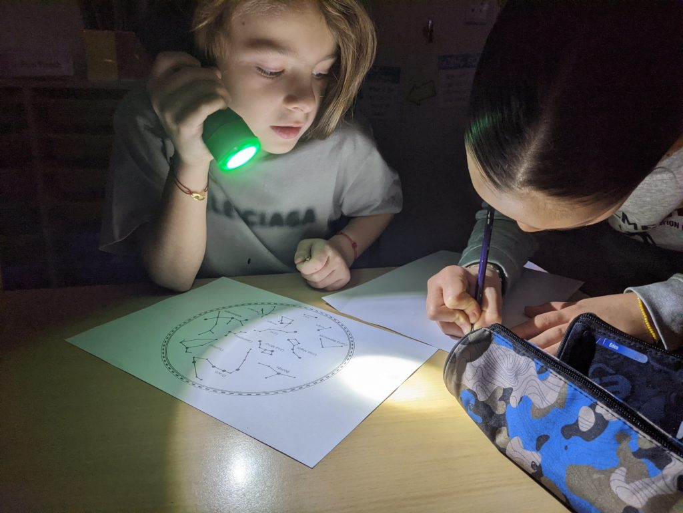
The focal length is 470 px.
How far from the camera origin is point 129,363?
0.50m

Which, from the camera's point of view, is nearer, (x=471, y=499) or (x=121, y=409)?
(x=471, y=499)

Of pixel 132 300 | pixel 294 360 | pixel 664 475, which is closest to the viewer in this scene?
pixel 664 475

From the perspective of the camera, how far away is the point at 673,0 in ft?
1.15

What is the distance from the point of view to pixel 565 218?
0.44 meters

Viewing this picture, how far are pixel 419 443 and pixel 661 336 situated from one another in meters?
0.35

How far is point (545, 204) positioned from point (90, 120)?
0.54 metres

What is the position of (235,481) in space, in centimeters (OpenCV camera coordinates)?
(-8, 17, 36)

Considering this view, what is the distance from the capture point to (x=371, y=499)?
0.35 m

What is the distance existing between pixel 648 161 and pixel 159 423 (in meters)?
0.47

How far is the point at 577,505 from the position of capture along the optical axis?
0.34 m

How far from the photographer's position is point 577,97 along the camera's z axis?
0.34 meters

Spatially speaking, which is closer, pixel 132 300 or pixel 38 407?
pixel 38 407

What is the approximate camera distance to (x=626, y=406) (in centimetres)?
33

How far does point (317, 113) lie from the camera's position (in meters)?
0.65

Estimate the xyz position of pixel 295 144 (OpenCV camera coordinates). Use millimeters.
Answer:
(-69, -165, 691)

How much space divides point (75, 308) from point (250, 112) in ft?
1.14

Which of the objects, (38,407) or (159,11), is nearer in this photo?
(38,407)

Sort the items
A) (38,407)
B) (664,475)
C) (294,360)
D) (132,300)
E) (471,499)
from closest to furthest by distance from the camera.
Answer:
1. (664,475)
2. (471,499)
3. (38,407)
4. (294,360)
5. (132,300)

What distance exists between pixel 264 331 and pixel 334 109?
1.06ft

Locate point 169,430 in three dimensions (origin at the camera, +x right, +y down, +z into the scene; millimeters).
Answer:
(-150, 152, 410)

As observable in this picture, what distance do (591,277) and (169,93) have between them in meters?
0.66

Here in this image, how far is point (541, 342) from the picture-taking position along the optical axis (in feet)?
1.75
